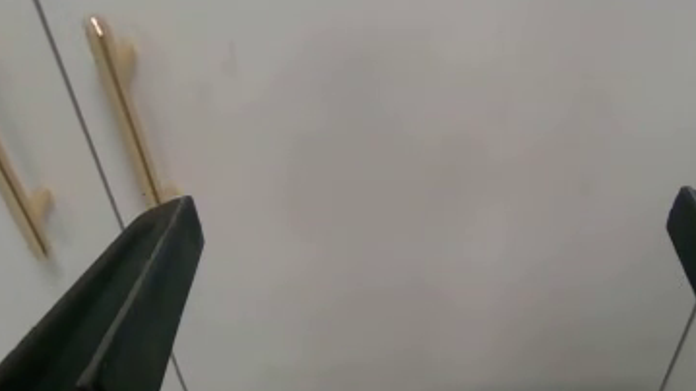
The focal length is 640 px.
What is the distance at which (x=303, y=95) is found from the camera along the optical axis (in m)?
0.344

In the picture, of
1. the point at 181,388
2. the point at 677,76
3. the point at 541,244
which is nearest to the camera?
the point at 677,76

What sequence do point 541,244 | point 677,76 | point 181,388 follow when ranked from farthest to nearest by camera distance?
1. point 181,388
2. point 541,244
3. point 677,76

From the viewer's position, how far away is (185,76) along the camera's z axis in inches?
13.34

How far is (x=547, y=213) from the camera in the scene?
39.1 cm

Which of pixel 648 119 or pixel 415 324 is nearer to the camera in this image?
pixel 648 119

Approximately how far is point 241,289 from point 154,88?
0.514 ft

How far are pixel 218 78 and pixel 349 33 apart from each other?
74mm

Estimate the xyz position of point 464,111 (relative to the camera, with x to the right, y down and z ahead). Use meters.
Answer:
(0.065, -0.046, 0.348)

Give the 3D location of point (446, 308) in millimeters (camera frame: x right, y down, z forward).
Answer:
(72, 83, 447)

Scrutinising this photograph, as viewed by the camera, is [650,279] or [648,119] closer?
[648,119]

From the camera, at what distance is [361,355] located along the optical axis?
1.578ft

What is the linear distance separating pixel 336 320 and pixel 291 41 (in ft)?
0.705

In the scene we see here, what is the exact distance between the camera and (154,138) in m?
0.364

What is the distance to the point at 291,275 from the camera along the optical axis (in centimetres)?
42.9

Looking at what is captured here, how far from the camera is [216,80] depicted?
0.340 metres

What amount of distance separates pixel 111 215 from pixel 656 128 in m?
0.332

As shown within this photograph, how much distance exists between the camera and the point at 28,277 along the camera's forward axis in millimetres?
434

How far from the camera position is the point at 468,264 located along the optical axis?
16.50 inches

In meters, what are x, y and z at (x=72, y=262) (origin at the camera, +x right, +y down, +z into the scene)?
(-0.182, 0.045, 0.425)

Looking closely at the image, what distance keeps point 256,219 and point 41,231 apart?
135 mm

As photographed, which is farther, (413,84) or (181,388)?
(181,388)

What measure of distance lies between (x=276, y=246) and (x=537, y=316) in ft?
0.652
